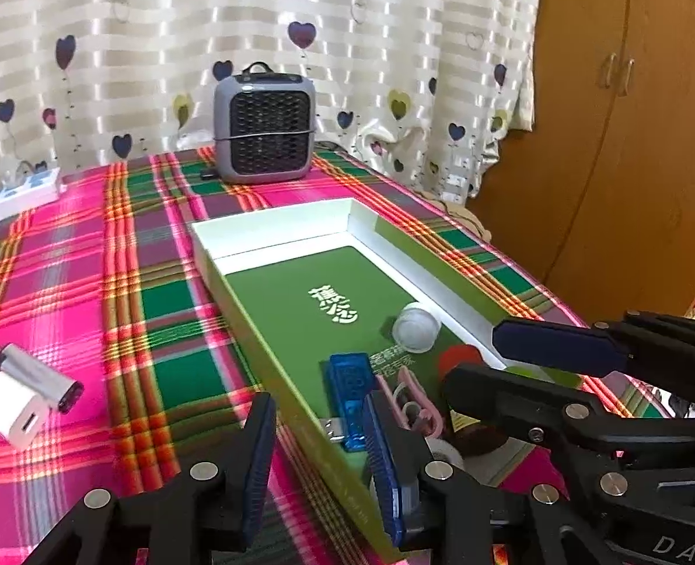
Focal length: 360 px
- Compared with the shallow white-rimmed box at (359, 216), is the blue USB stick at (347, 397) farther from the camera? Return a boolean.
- false
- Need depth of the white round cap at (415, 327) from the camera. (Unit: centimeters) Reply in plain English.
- The white round cap at (415, 327) is at a depth of 21 centimeters.
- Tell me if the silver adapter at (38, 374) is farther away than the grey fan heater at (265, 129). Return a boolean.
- false
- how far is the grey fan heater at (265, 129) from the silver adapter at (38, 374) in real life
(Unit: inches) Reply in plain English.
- Measured in 3D, the distance from the silver adapter at (38, 374) to the grey fan heater at (265, 129) is 13 inches.
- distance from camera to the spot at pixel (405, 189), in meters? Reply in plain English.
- Measured from the camera, the spot at pixel (405, 189) is 0.46 meters away.
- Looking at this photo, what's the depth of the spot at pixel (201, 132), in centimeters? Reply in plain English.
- The spot at pixel (201, 132) has a depth from the camera of 61 centimeters.
